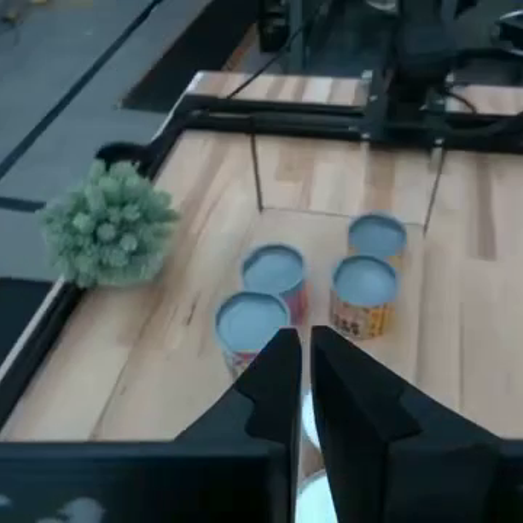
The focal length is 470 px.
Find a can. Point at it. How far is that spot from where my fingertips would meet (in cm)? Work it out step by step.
Where the fingertips would meet: pixel (304, 348), depth ≈ 11.0 cm
Can: pixel (363, 291), depth ≈ 43.8 cm
Forward = object depth - fingertip depth = 43.8 - 11.0 = 32.8 cm
Right of the fingertips ≈ 8.6 cm
Down from the fingertips ≈ 0.4 cm
Straight-line distance = √(forward² + right² + down²) = √(32.8² + 8.6² + 0.4²) = 33.9 cm
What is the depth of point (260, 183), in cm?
70.4
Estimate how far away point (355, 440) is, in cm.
7.1
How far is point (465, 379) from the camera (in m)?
0.475
